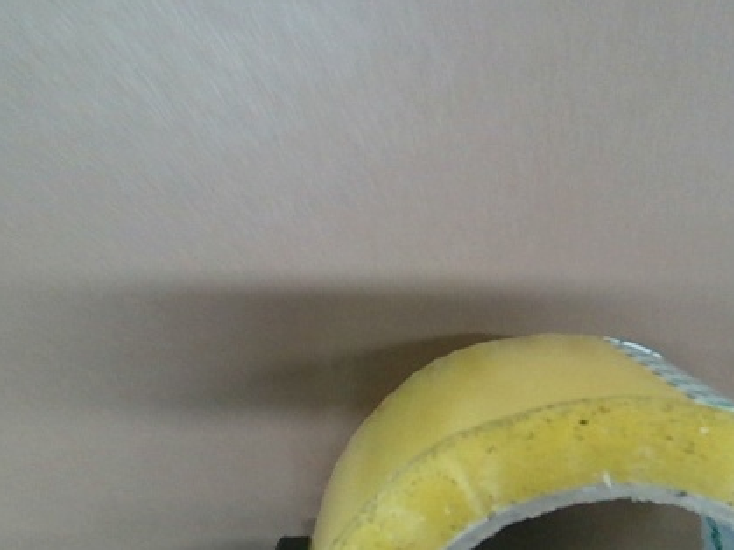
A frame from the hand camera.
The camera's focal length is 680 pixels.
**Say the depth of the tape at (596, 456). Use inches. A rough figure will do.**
4 in

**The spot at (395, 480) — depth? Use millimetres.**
103 mm

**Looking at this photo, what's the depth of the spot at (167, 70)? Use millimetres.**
148 mm

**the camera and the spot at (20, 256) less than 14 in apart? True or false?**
true

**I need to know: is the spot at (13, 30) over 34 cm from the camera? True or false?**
false

